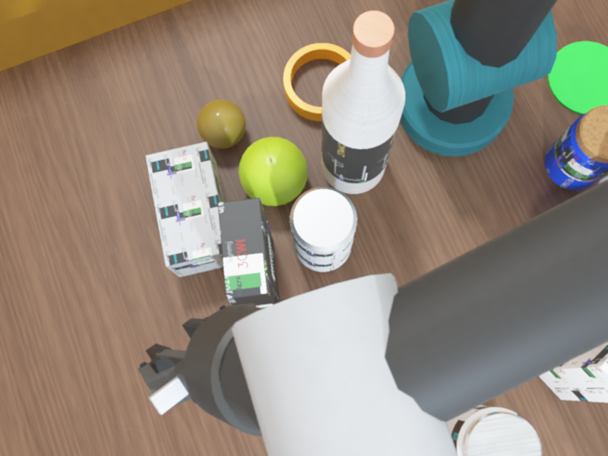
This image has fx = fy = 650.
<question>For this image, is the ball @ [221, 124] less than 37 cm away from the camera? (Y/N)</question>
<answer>N.</answer>
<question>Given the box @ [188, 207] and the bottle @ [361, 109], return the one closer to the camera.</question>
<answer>The bottle.</answer>
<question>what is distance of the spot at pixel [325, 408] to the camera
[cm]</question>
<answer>About 24.6 cm.</answer>
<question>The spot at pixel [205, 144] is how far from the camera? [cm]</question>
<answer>About 71.0 cm.</answer>
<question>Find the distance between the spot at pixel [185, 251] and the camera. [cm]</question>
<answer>About 68.2 cm.</answer>
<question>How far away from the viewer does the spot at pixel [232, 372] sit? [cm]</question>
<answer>About 31.8 cm.</answer>
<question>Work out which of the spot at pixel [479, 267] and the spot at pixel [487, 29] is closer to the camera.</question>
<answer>The spot at pixel [479, 267].</answer>
